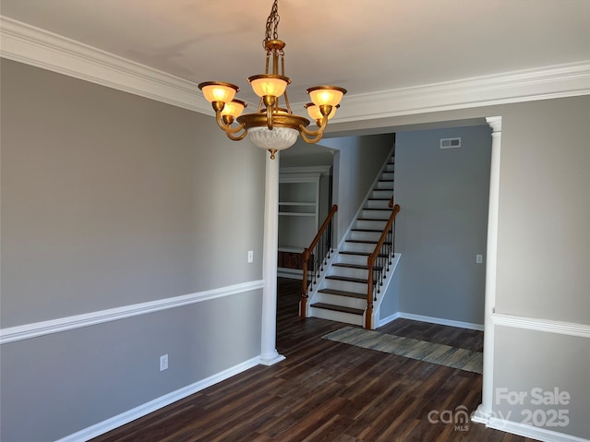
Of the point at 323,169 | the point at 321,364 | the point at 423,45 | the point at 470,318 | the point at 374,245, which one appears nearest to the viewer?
the point at 423,45

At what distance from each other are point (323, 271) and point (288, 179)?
3.14 metres

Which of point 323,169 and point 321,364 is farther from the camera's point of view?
point 323,169

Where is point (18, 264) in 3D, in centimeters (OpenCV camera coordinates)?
(-162, 25, 247)

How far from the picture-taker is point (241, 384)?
150 inches

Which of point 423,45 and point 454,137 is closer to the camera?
point 423,45

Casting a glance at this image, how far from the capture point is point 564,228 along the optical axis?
2914 millimetres

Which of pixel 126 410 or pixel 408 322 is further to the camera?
pixel 408 322

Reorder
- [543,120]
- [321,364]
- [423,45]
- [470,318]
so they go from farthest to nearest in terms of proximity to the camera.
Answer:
[470,318] → [321,364] → [543,120] → [423,45]

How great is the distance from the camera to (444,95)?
130 inches

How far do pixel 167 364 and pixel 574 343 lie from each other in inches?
119

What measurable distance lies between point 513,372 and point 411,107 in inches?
86.3

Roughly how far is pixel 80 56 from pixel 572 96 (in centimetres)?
330

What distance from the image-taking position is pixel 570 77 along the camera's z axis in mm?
2837

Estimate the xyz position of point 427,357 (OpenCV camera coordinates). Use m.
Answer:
(1.46, 1.51, 4.62)

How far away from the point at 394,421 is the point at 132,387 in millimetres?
1992

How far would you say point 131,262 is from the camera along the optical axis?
3.09 meters

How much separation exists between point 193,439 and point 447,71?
3122 millimetres

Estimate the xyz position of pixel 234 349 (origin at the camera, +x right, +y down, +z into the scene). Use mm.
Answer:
(-579, 1239, 4053)

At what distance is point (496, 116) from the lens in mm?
3154

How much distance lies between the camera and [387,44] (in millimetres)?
2535

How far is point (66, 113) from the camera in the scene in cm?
268

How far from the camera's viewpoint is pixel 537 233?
9.85 ft
